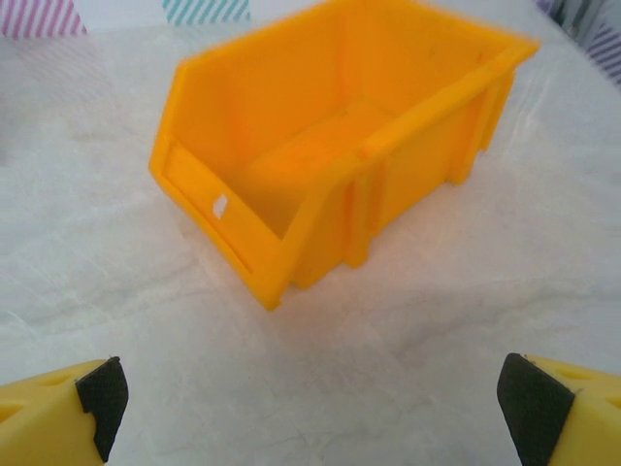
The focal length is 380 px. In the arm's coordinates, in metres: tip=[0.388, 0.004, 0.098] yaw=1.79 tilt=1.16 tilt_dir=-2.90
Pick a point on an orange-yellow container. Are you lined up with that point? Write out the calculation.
Orange-yellow container: pixel (309, 128)
Spot straight below the gripper: (319, 448)
Error right in the image ≈ -0.004 m
Error up in the image ≈ 0.204 m
Image right, in the arm's axes = (cos(yaw), sin(yaw)) = (cos(1.79), sin(1.79)) = (-0.217, 0.976)
Image up, in the arm's axes = (-sin(yaw), cos(yaw)) = (-0.976, -0.217)
Move = error right × image right + error up × image up = -0.004 × (-0.217, 0.976) + 0.204 × (-0.976, -0.217) = (-0.198, -0.048) m
Target = tip + move = (0.388, 0.004) + (-0.198, -0.048) = (0.190, -0.044) m
Length of the move = √((-0.198)² + (-0.048)²) = 0.204 m
Lined up (within 0.02 m)? 0.204 ≥ 0.02, so no
